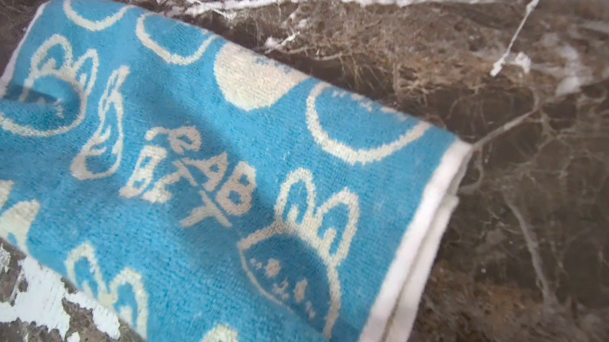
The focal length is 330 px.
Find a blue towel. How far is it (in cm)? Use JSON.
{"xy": [240, 202], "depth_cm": 14.0}
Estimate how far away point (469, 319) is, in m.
0.12
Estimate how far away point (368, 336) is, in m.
0.11
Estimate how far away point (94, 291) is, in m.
0.13
